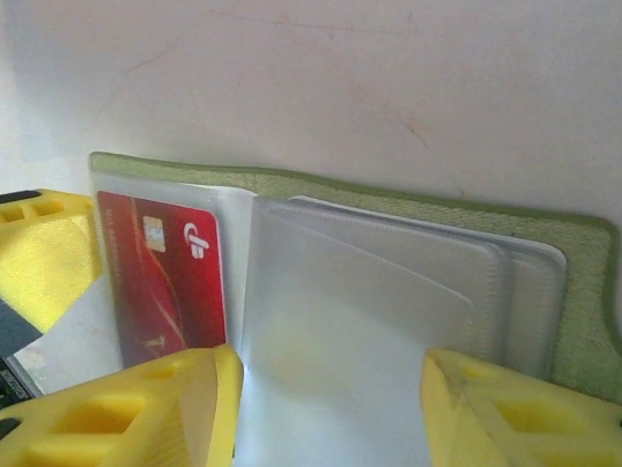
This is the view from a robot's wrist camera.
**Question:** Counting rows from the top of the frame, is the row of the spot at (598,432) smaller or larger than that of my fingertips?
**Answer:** Larger.

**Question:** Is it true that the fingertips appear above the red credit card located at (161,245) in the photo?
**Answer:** No.

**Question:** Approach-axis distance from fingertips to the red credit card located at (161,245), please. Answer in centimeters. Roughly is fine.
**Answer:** 5 cm.

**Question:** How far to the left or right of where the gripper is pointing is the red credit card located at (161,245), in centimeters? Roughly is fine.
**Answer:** Left by 5 cm.

